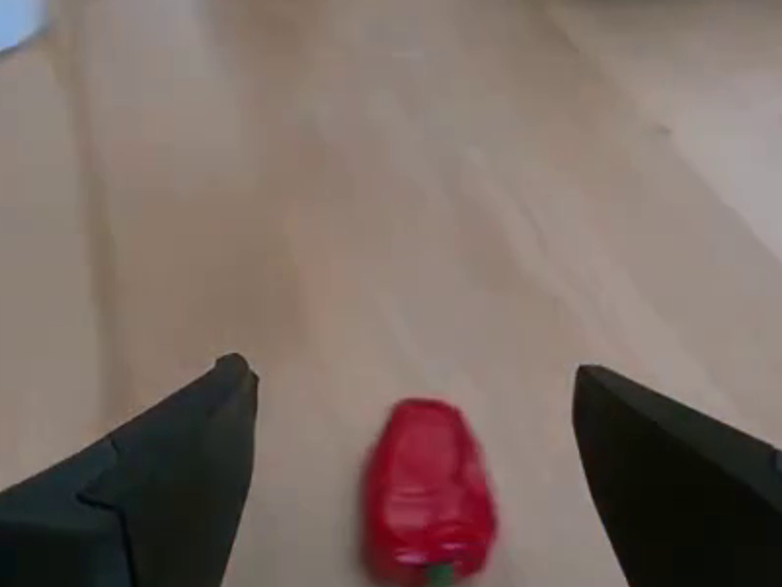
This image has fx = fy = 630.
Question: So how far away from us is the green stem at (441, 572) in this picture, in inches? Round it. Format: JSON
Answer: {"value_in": 5}

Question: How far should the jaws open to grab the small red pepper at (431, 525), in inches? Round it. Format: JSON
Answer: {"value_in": 1}

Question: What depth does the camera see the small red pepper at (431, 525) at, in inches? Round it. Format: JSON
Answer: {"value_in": 5}

